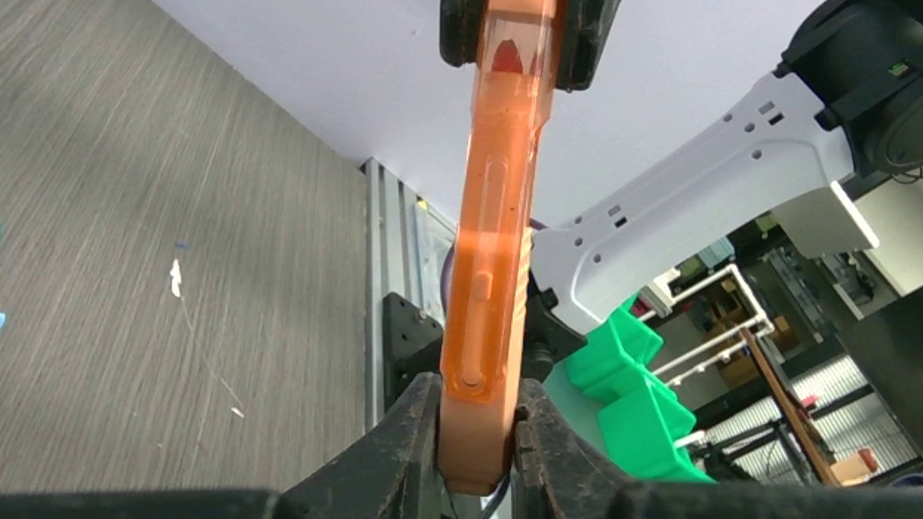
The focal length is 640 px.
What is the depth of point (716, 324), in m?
4.159
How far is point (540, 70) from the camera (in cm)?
10.4
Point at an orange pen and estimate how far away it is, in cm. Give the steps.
Location: (480, 362)
Edges: (461, 214), (527, 222)
Size in the image = sqrt((527 - 461)**2 + (222 - 214)**2) = 66 px
Real size ~ 1.1 cm
Distance = focal length * real size / size in the image = 640 * 1.1 / 66 = 10.7 cm
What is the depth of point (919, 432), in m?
3.121
